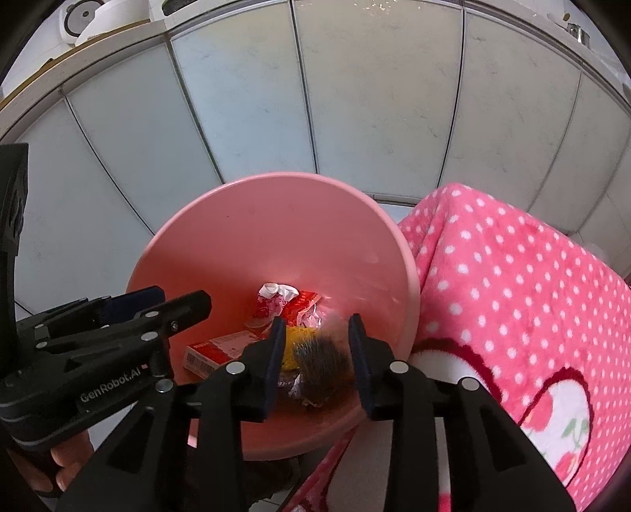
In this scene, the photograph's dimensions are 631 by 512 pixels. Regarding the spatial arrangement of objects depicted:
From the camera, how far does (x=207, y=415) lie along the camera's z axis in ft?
0.173

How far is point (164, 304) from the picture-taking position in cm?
10.6

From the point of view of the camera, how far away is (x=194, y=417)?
0.203 ft

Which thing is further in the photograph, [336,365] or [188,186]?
[188,186]

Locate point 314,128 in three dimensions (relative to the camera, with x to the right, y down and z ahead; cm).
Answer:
(-0.5, -37.2, 62.2)

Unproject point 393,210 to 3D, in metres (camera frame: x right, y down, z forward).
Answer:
(0.260, -0.165, 0.782)

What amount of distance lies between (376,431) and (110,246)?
24.56 inches

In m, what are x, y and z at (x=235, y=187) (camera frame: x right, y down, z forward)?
(-0.076, -0.068, 0.212)

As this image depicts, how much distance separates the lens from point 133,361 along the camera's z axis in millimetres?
60

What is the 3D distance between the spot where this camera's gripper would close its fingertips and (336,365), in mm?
153

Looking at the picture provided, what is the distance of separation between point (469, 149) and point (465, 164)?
0.054 m

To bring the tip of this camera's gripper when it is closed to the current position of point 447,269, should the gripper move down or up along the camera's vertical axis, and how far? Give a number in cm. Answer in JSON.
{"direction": "up", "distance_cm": 3.0}

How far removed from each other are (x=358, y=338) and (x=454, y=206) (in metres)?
0.131

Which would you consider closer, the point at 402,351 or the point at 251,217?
the point at 402,351

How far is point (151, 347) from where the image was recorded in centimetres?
6.8

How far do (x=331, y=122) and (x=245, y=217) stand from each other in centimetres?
50.4

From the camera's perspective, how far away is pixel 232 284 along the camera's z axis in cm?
27.2

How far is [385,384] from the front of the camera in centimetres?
7.4

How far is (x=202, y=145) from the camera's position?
0.700 m

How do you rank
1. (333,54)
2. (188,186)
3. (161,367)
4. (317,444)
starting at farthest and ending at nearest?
(188,186), (333,54), (317,444), (161,367)

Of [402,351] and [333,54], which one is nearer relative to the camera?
[402,351]

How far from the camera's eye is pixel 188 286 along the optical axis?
21.8 centimetres

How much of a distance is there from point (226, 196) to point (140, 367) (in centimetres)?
18.1

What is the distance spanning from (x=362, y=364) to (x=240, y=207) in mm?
193

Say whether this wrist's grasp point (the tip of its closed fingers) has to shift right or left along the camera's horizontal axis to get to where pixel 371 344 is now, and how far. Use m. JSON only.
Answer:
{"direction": "right", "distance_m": 0.022}

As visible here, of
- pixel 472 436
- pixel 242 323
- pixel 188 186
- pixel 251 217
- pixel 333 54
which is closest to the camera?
pixel 472 436

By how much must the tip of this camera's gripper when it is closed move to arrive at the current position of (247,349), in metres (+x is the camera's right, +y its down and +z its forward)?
(-0.029, 0.001, -0.037)
